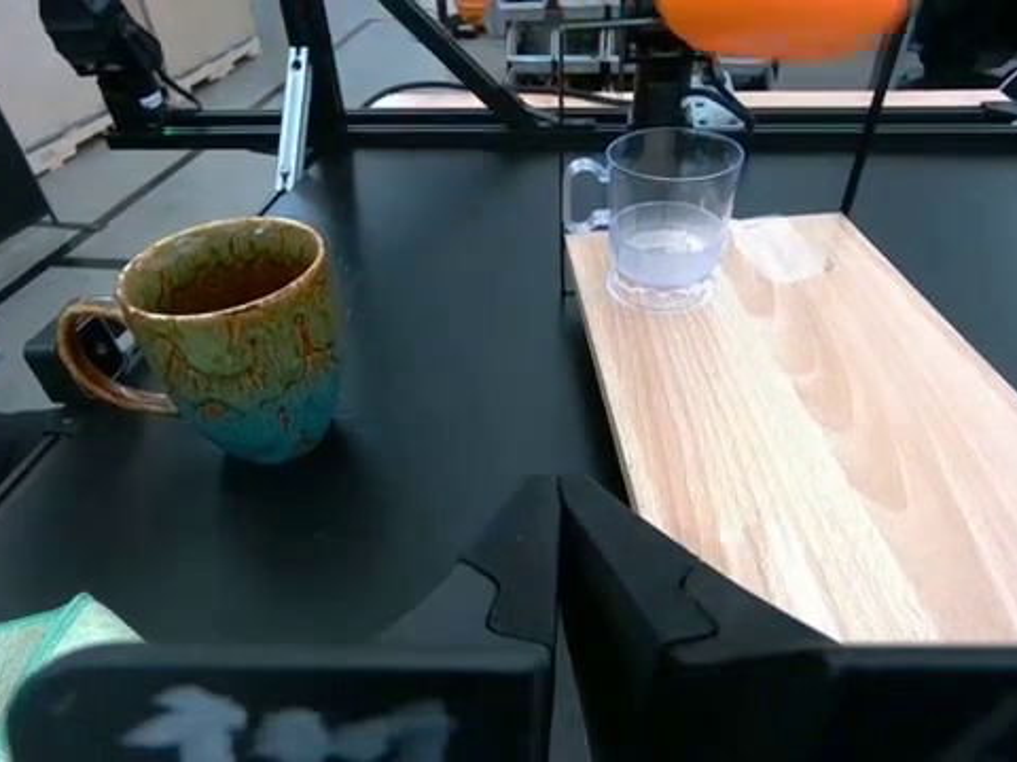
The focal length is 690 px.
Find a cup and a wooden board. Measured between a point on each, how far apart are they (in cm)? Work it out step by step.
Cup: at (217, 293), depth ≈ 38.5 cm
Wooden board: at (844, 462), depth ≈ 30.7 cm
Gap in the image plane ≈ 32.5 cm
Depth gap = 38.5 − 30.7 = 7.8 cm
Distance = √(gap in the image plane² + depth gap²) = √(32.5² + 7.8²) = 33.4 cm
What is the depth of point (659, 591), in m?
0.067
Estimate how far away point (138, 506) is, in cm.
36.5
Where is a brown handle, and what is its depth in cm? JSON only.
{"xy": [140, 401], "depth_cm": 37.9}
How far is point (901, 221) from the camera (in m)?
0.548
